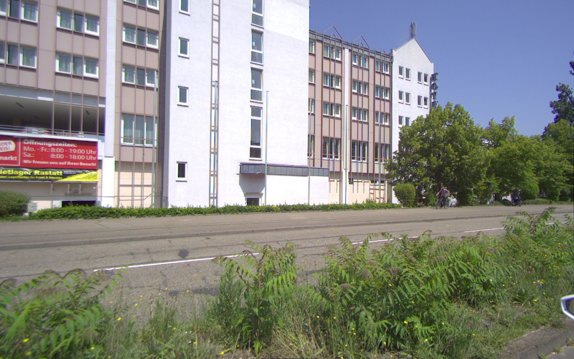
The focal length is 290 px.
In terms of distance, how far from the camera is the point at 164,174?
20718 millimetres

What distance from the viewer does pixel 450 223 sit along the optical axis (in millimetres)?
13977

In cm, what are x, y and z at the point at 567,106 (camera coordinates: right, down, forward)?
(5690, -1476, 6016)

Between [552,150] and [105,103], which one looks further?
[552,150]

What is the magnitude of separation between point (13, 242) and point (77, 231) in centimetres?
167

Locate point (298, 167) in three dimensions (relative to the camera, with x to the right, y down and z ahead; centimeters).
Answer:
(81, -115, 2479)

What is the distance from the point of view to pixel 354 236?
32.5ft

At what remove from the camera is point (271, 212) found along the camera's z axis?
51.6 ft

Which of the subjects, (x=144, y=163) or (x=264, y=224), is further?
(x=144, y=163)

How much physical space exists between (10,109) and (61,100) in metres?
7.21

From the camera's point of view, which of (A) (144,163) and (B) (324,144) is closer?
(A) (144,163)

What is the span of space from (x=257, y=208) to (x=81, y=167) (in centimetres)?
1315

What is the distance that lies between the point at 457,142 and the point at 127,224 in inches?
998

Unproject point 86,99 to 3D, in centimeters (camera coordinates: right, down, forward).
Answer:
(-1423, -554, 2069)

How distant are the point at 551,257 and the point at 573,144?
47.9m

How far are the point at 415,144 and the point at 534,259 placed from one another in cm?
2256

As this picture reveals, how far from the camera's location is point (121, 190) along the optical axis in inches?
863

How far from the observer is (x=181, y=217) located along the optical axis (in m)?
13.0

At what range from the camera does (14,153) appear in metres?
18.4

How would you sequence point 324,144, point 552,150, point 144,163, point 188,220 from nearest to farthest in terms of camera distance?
point 188,220 < point 144,163 < point 324,144 < point 552,150

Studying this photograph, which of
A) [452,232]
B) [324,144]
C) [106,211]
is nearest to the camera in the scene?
[452,232]

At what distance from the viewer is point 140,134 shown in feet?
73.7

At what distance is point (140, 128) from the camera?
22479 millimetres
